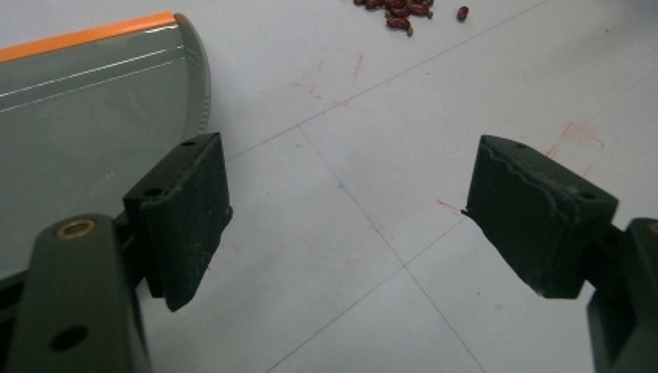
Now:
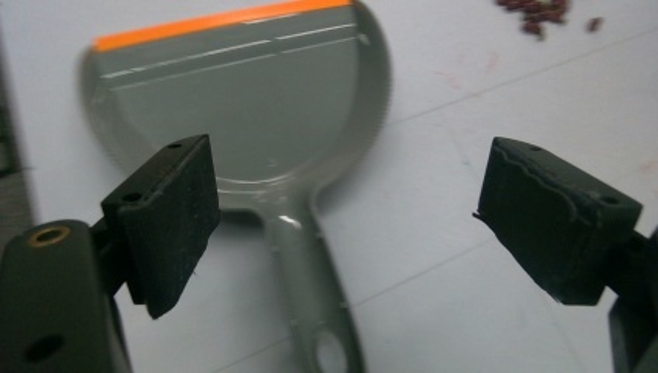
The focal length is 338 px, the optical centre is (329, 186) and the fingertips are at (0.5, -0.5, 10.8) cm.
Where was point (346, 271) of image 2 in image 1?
out of view
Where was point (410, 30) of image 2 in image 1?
[255, 41]
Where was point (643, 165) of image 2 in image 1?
[547, 151]
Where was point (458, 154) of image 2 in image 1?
[330, 177]
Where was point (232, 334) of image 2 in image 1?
out of view
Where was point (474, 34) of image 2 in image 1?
[332, 38]
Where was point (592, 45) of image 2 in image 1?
[465, 34]
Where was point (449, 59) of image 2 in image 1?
[306, 68]
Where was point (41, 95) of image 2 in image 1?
out of view
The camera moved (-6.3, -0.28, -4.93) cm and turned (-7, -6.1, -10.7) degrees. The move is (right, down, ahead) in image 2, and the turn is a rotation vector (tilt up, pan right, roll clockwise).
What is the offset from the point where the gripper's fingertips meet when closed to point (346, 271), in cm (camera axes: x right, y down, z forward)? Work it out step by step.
Match in image 1: out of view, so can't triangulate
Depth ≈ 19.1 cm
Right of the camera = (x − centre x) × depth / focal length = (346 − 329) × 19.1 / 338 = 1.0 cm
Down from the camera = (y − centre y) × depth / focal length = (271 − 186) × 19.1 / 338 = 4.8 cm
Offset = (right, down, depth) − fingertips = (1.0, 4.8, 19.1) − (0.5, -0.5, 10.8) = (0.5, 5.3, 8.3) cm
Between the fingers? no
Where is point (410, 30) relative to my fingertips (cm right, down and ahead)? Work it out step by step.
Match in image 1: (255, 41)
Lens distortion: small
Without the rotation = (255, 41) rotated by (7, 6.1, 10.7) degrees = (322, -17)
Shift in x = 322 − 410 = -88 px
Pixels from centre = 322 − 329 = -7 px
Depth = (focal length × move right − pixels from centre × move ahead) / shift = (338 × (-6.3) − (-7) × (-4.93)) / (-88) = (-2129.4 − 34.51) / (-88) = -2163.91 / (-88) = 24.6 cm
Right of the camera = (x − centre x) × depth / focal length = (410 − 329) × 24.6 / 338 = 5.9 cm
Down from the camera = (y − centre y) × depth / focal length = (30 − 186) × 24.6 / 338 = -11.4 cm
Offset = (right, down, depth) − fingertips = (5.9, -11.4, 24.6) − (0.5, -0.5, 10.8) = (5.4, -10.9, 13.8) cm
Between the fingers? no
